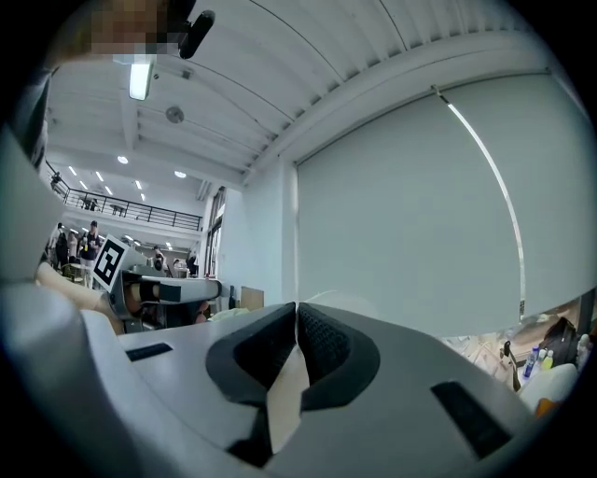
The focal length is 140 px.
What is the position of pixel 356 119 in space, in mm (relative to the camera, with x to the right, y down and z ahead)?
(552, -1120, 1053)

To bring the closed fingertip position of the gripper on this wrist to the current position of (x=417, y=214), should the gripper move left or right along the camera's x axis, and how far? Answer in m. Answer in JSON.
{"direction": "right", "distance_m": 0.754}

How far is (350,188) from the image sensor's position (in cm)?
110.6

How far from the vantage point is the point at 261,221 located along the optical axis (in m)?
1.657

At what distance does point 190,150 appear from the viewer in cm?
157.6

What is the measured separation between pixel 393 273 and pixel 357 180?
75.7 cm

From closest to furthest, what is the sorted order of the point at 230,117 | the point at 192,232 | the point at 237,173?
the point at 230,117, the point at 237,173, the point at 192,232

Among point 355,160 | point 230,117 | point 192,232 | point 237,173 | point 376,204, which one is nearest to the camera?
point 376,204

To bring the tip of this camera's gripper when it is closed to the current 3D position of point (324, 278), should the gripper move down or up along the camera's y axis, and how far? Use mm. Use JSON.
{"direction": "down", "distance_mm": 307}

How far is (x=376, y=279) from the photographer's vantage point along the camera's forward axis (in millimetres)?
864

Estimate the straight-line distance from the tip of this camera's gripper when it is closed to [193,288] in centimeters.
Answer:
12.4

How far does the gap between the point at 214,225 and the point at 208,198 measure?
6.256 feet

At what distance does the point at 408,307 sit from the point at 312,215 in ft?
3.583

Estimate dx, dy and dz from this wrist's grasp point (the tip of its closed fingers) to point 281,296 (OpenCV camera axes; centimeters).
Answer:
(-15.4, 49.4, 111.5)

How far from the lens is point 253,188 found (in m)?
2.004

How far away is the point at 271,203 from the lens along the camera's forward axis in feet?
5.098

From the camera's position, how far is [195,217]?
18.268 feet

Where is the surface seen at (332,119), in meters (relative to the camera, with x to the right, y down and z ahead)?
(0.329, -1.139, 1.123)

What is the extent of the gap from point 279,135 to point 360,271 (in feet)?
5.776

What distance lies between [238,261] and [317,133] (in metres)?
1.981

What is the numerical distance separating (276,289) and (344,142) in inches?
62.08

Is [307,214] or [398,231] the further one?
[307,214]

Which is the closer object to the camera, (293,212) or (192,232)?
(293,212)

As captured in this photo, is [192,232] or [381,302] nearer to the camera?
[381,302]

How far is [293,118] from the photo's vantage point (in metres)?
1.315

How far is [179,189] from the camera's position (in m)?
5.121

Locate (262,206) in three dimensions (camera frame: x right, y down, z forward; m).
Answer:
(-0.451, -0.371, 1.700)
